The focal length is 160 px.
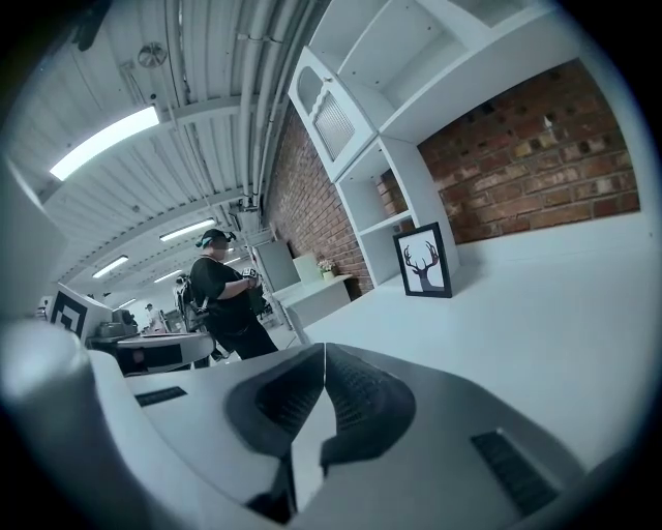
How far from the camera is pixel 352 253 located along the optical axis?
1.263 metres

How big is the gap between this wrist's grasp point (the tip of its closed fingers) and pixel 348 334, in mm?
334

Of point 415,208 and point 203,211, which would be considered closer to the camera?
point 415,208

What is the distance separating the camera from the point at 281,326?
2.839 meters

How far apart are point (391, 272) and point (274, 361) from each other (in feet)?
2.297

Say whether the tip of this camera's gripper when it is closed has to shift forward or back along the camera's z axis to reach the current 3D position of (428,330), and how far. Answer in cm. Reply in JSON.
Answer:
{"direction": "forward", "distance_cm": 17.7}

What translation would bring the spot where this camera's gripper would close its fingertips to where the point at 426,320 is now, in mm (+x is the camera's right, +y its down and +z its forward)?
(239, 69, 213)

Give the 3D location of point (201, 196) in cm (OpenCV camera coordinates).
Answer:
(-240.4, -137.5, 233.9)

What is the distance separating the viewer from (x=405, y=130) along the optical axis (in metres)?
0.370

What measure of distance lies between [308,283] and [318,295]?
1.751 feet

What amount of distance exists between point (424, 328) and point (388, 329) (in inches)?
3.43

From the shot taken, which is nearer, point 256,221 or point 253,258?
point 253,258

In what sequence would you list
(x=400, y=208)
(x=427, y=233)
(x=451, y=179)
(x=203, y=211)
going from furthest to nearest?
(x=203, y=211)
(x=400, y=208)
(x=451, y=179)
(x=427, y=233)

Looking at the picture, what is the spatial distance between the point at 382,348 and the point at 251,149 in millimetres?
2531

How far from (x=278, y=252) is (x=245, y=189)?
125.9cm

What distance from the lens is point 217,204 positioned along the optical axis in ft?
8.561

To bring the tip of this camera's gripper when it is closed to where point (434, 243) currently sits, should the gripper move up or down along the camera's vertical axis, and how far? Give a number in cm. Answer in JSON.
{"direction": "up", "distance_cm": 11.7}

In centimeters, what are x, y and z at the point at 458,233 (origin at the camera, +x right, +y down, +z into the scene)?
(55.7, -14.8, 53.9)

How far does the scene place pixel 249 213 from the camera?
135.30 inches

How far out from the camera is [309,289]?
135.8 cm

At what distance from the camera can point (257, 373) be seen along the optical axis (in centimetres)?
6.6

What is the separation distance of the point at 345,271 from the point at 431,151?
3.666 ft

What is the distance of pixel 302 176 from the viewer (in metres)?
1.461

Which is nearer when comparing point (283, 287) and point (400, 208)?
point (400, 208)

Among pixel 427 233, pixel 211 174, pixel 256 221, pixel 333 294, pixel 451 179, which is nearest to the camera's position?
pixel 427 233

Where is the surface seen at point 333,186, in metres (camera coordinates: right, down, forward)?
(0.048, -0.636, 1.136)

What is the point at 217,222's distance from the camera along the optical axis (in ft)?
10.266
